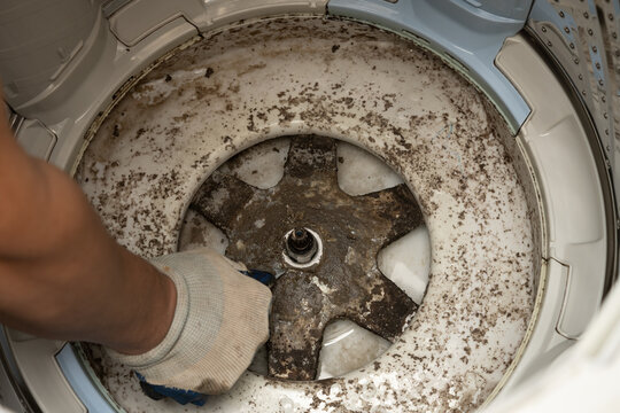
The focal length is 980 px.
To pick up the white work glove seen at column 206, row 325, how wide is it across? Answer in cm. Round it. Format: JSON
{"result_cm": 12}
